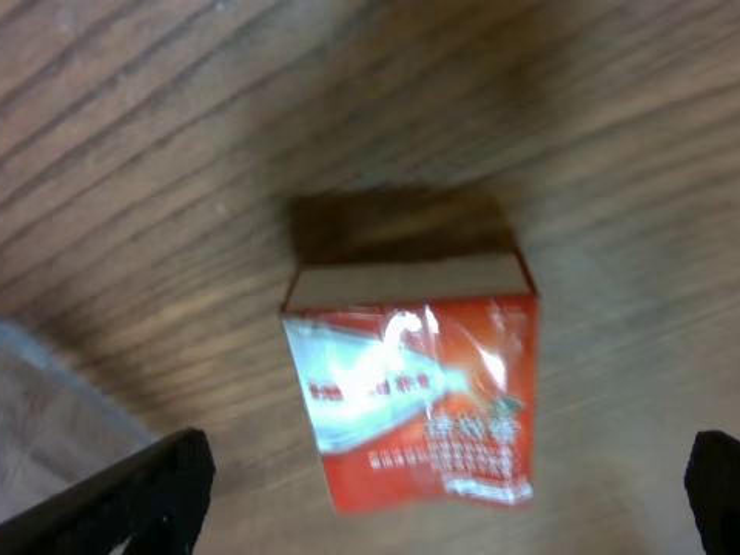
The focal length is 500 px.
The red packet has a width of 67 mm.
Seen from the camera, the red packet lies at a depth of 136 mm.
